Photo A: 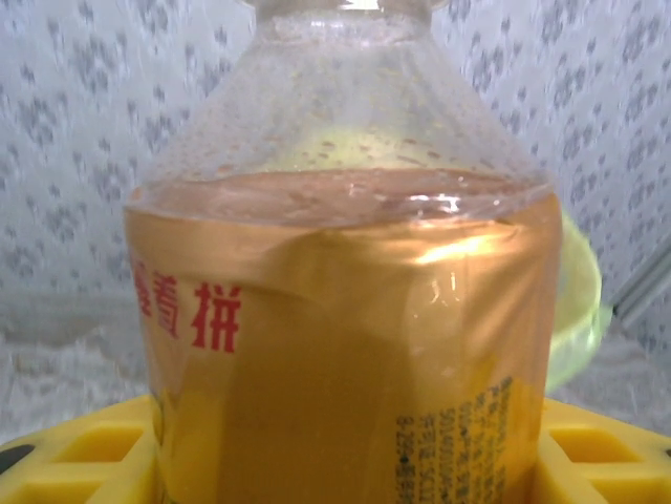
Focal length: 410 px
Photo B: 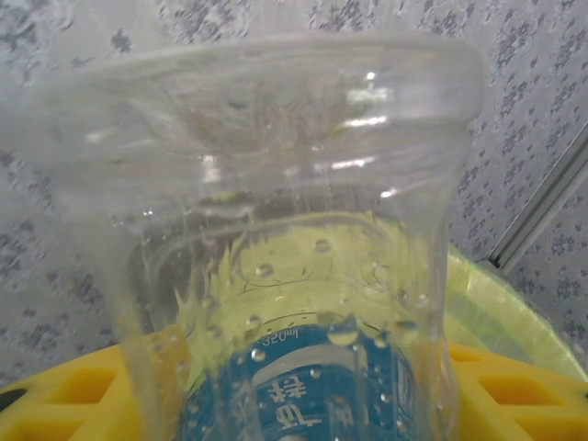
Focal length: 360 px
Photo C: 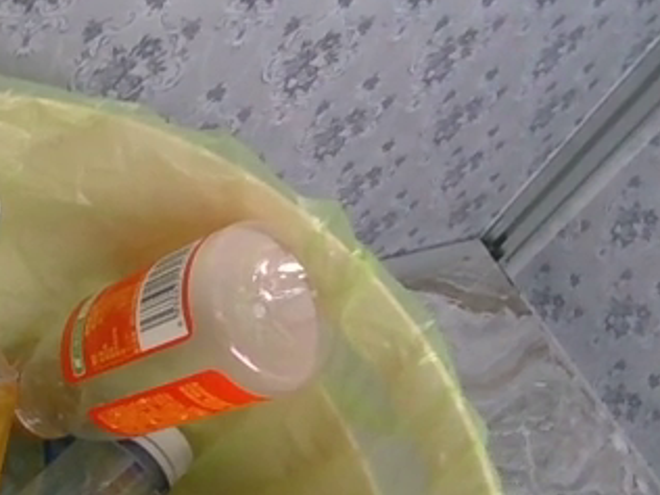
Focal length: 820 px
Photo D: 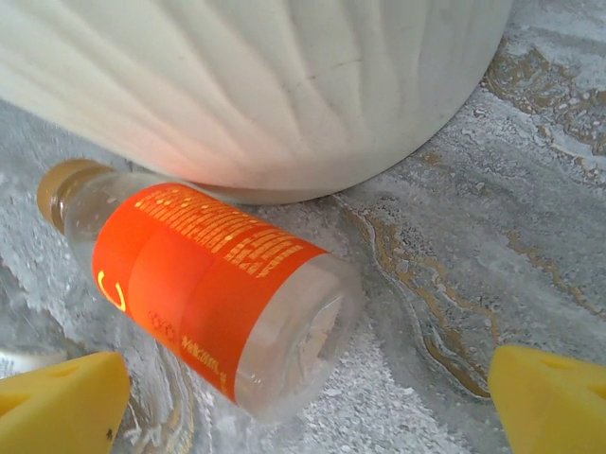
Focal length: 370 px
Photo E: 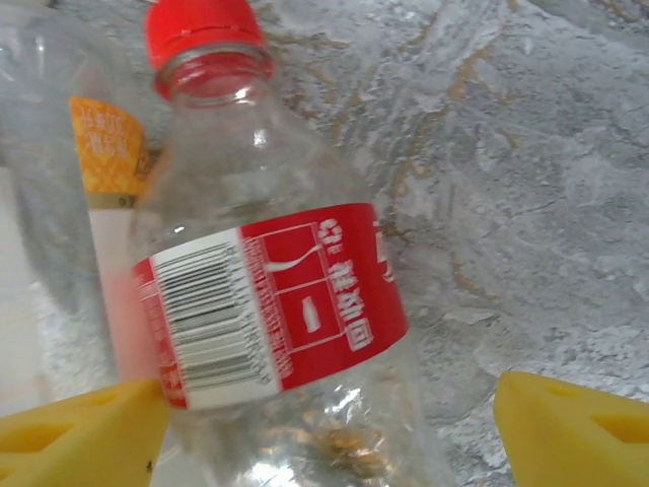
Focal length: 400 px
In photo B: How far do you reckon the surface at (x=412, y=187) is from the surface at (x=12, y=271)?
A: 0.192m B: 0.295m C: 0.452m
C
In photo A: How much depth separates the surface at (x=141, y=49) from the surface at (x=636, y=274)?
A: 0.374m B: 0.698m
A
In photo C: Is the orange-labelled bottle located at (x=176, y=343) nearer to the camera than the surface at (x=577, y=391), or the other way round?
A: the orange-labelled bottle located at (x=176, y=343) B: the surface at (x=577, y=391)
A
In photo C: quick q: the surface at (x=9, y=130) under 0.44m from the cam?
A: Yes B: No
A
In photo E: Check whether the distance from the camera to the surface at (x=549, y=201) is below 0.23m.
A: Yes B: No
A
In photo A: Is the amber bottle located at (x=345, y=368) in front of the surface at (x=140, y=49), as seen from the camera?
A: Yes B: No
A
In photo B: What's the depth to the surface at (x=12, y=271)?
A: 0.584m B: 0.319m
B
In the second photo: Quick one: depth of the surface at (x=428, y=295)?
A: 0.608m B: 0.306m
B
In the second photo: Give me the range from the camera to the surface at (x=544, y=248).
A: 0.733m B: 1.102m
A
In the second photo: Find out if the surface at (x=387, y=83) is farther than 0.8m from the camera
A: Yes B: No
B
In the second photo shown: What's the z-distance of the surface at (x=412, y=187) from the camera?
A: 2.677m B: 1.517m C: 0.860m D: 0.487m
D
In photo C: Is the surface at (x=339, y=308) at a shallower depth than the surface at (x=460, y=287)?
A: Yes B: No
A
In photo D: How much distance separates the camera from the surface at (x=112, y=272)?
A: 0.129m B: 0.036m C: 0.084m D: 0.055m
A
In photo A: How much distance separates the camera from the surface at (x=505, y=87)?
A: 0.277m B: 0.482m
B
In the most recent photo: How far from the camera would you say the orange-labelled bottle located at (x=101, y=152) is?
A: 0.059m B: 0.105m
B
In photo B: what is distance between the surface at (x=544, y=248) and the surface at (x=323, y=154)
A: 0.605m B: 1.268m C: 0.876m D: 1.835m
A
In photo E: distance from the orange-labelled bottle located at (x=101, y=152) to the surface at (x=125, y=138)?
0.010m
